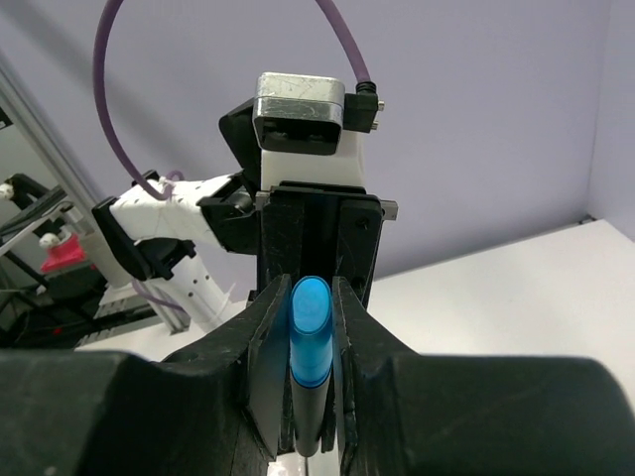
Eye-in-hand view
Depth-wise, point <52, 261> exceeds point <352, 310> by 1240 millimetres.
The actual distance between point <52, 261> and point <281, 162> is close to 1474 millimetres.
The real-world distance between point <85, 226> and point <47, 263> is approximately 531 millimetres.
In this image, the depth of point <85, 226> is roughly 979 millimetres.
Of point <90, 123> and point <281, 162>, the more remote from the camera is point <90, 123>.
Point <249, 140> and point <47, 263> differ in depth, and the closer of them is point <249, 140>.
